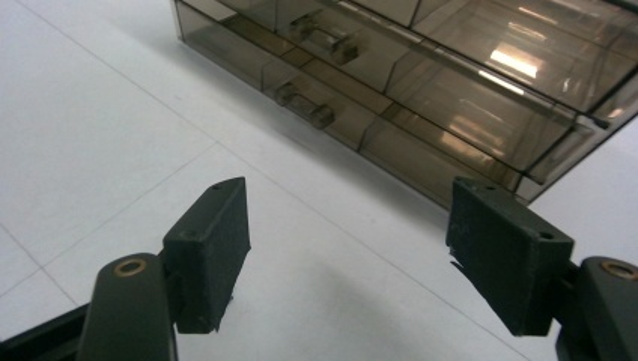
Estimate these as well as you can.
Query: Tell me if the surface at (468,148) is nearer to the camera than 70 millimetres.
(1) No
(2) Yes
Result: (1) No
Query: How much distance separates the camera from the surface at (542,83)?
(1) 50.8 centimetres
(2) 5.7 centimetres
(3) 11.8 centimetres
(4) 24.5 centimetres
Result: (3) 11.8 centimetres
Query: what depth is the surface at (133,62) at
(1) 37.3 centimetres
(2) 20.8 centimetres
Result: (2) 20.8 centimetres
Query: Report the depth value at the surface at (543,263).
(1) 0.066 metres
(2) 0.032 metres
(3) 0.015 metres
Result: (1) 0.066 metres
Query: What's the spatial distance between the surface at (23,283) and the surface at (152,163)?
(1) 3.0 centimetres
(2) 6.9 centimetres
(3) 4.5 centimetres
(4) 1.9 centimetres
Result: (2) 6.9 centimetres
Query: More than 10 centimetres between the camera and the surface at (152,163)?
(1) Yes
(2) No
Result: (1) Yes
